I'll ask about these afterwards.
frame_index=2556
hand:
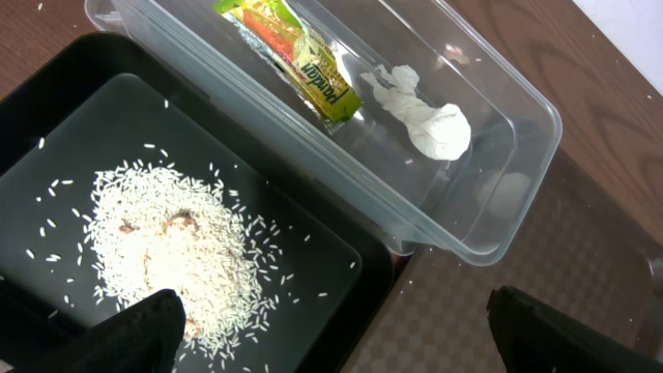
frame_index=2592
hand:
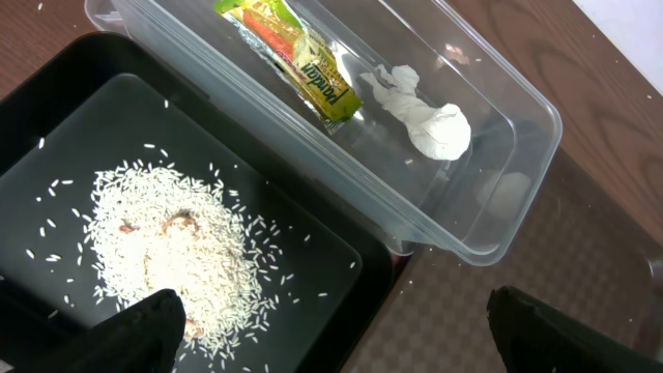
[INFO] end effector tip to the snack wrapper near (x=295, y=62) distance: 0.23m
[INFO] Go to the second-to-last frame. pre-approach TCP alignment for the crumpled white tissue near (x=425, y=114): 0.08m right, 0.00m up
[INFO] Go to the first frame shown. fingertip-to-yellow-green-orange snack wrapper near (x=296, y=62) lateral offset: 0.03m left
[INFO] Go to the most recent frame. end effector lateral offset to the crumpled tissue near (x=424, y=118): 0.08m right
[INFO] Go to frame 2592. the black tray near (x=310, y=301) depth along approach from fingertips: 0.14m
